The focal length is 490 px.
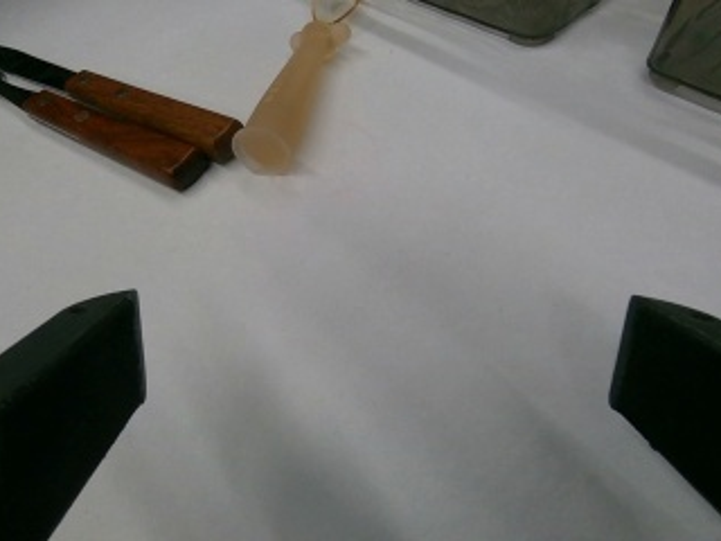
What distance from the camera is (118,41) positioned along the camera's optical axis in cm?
23.9

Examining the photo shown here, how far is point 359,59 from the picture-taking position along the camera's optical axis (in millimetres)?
205

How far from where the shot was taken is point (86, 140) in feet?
0.596

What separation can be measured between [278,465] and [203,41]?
200mm

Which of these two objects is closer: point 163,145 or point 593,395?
point 593,395

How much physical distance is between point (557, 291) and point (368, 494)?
0.071m

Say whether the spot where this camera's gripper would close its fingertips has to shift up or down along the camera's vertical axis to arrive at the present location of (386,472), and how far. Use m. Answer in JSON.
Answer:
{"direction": "down", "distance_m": 0.038}

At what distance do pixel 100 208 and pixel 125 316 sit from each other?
0.364 feet

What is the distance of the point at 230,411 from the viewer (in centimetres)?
12.1

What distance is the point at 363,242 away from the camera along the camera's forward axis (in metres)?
0.148

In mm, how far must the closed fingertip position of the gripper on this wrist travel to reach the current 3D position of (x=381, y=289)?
25

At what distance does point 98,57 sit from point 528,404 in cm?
24.5

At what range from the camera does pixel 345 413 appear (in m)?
0.118

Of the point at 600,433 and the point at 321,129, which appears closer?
the point at 600,433

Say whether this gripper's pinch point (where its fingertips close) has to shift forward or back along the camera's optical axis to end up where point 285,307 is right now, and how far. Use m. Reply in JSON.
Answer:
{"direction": "forward", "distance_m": 0.024}

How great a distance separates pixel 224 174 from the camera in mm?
172

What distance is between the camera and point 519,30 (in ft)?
0.639

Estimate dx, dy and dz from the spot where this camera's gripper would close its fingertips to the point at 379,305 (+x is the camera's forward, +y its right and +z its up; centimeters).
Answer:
(2.2, 0.4, -0.3)

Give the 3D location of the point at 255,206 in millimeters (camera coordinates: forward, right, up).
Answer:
(161, -35, 21)

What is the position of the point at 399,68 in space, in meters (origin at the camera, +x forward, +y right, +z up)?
(0.197, 0.015, 0.081)

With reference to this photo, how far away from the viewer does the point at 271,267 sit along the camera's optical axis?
5.74 inches

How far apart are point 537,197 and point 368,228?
0.169 ft

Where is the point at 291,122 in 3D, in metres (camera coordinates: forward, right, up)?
(0.167, -0.024, 0.051)

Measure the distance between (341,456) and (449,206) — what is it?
81 mm

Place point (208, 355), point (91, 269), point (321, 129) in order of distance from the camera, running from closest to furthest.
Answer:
1. point (208, 355)
2. point (91, 269)
3. point (321, 129)

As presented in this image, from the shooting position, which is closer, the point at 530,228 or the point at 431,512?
the point at 431,512

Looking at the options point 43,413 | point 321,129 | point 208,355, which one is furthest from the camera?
point 321,129
